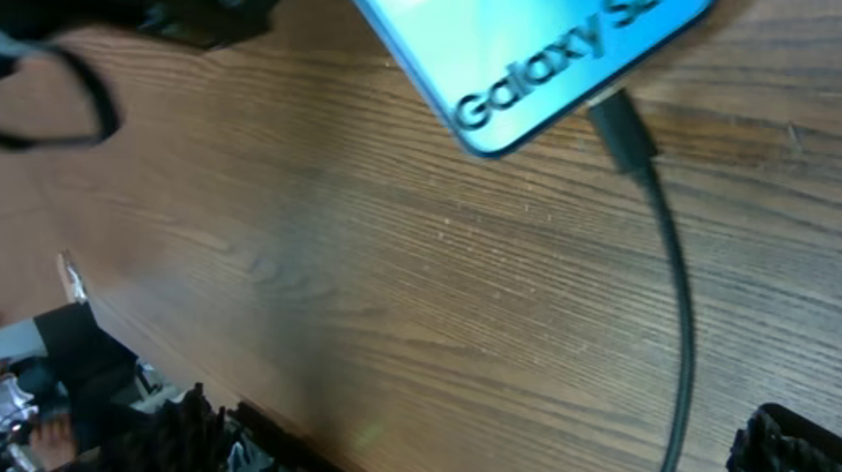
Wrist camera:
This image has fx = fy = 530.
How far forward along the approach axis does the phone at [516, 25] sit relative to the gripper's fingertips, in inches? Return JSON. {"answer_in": 2.6}
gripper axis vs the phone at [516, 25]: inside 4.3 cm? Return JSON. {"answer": false}
